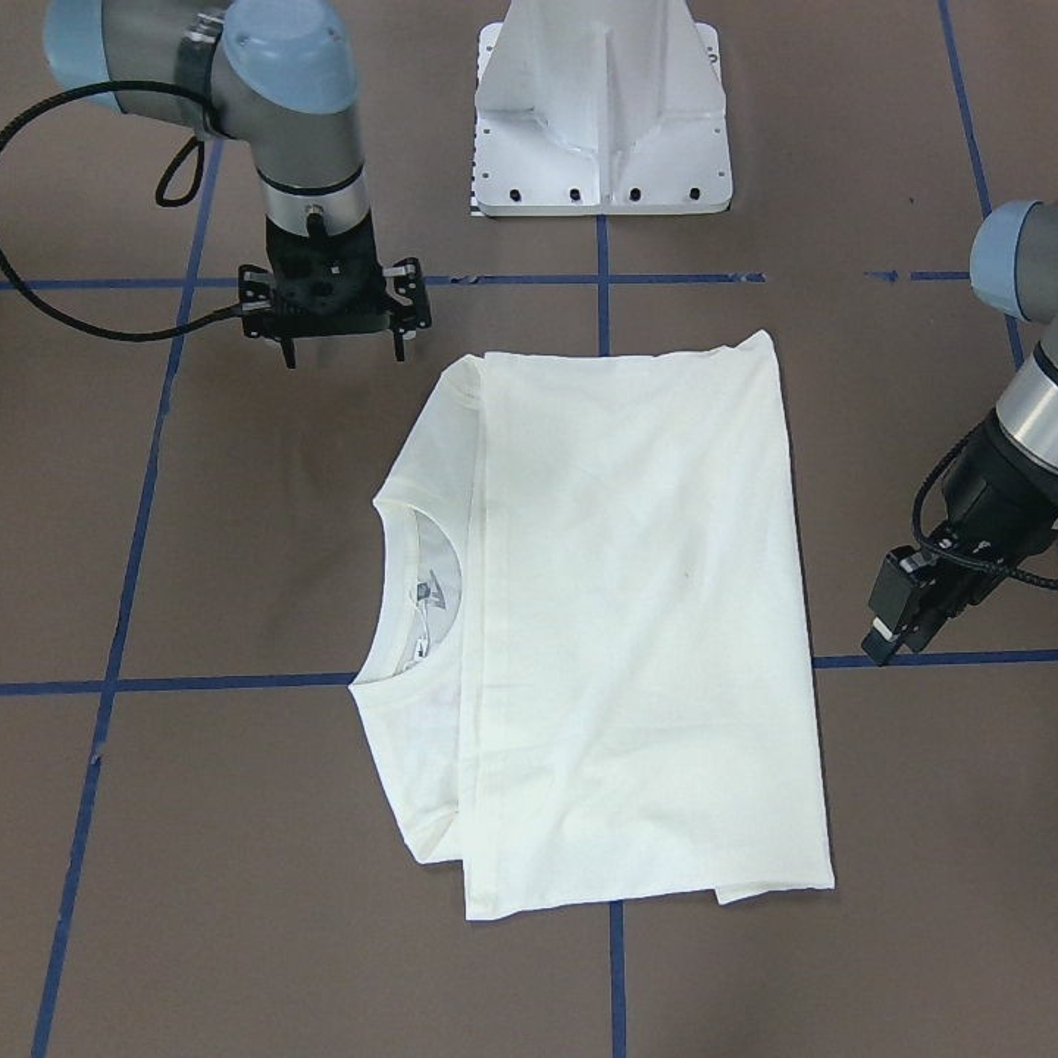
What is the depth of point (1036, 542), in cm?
58.5
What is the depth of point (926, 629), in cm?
68.9
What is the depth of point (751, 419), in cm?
91.3
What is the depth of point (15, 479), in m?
0.880
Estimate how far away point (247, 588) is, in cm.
84.9
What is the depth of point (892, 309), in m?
1.005
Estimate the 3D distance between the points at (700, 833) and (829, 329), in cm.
49.5
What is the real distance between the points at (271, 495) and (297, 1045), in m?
0.437
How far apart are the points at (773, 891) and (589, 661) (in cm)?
22.7
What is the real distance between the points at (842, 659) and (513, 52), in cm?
66.5
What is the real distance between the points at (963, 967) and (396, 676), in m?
0.488
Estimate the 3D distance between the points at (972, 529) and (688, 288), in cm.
50.4
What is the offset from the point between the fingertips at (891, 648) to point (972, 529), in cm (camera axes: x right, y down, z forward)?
2.6, -8.0, -10.2
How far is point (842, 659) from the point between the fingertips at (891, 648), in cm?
15.7
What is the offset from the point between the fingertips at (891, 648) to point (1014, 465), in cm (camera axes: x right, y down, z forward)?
4.1, -11.6, -12.9
